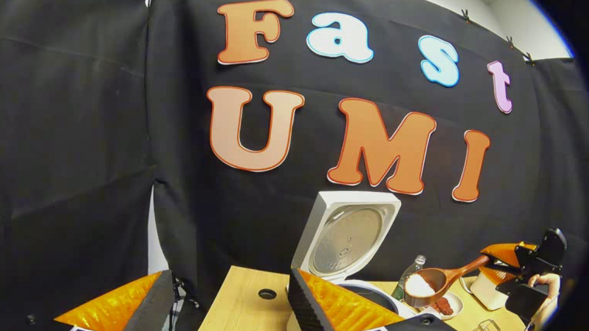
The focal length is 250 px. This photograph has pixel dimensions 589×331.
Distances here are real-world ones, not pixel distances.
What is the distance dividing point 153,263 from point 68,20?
3.565ft

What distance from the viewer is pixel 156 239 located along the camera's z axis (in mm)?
858

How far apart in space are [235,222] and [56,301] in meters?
0.682

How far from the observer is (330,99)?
2.482ft

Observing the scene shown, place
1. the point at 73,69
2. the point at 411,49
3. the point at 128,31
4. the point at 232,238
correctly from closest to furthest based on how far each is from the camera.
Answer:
the point at 73,69 < the point at 128,31 < the point at 411,49 < the point at 232,238

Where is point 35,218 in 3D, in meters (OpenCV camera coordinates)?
(-0.483, 0.116, 0.264)

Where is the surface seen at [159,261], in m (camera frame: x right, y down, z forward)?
(-0.562, 0.477, 0.871)

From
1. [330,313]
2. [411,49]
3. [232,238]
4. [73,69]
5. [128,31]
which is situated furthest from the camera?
[232,238]

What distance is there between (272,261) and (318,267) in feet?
1.442

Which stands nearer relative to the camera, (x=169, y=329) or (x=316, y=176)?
(x=316, y=176)

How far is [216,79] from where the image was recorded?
77.5cm

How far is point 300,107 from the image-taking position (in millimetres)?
763

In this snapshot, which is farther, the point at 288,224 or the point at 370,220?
the point at 288,224

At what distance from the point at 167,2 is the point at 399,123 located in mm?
1036

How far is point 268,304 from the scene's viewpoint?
0.599 metres

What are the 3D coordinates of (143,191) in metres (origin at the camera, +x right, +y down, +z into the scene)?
(-0.521, 0.103, 0.738)

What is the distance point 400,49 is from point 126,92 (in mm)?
946

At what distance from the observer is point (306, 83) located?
2.476ft

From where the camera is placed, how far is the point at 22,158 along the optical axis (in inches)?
9.43

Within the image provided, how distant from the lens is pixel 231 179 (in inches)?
33.10

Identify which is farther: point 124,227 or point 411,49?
point 411,49

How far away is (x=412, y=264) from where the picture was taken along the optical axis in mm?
590

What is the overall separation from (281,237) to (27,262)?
0.777 meters
